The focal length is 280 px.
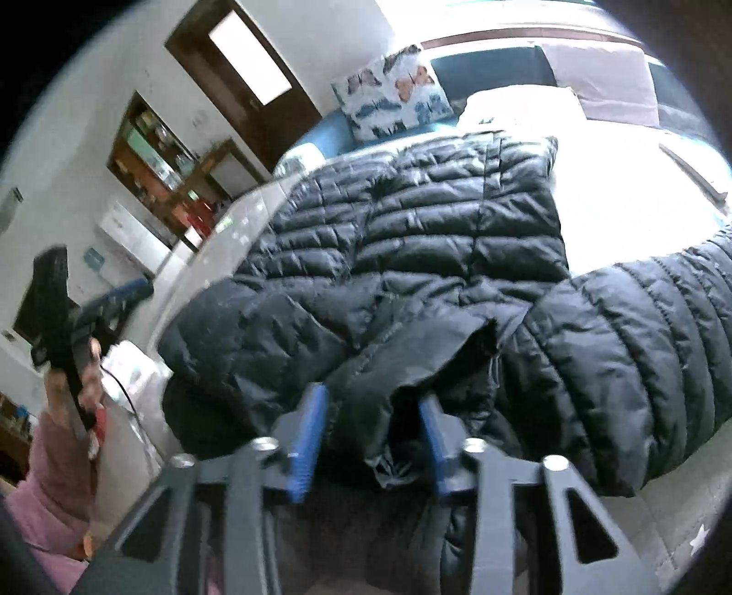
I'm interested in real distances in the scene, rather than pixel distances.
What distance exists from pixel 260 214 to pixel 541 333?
579 mm

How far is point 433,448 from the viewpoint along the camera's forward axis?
0.254 ft

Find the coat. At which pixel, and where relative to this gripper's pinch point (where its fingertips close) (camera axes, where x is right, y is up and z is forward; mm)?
(412, 238), offset (40, 104, 115)

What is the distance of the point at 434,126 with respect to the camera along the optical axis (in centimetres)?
112.2

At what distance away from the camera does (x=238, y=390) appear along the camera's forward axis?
18.3cm

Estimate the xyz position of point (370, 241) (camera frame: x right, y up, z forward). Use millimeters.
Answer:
(4, 75, 283)

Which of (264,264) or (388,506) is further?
(264,264)

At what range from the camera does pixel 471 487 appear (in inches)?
2.37

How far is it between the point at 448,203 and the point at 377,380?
0.20 metres

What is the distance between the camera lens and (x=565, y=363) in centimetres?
11.1

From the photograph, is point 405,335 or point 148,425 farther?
point 148,425

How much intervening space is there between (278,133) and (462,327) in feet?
8.45

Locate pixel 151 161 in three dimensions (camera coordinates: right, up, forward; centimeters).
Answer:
(-266.0, 190.1, 235.5)

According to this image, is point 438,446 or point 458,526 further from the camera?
point 458,526

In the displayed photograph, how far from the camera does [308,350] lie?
0.18 m

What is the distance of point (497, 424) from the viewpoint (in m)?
0.13

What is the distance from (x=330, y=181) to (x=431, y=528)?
434 mm

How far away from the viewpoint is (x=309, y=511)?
0.15 meters
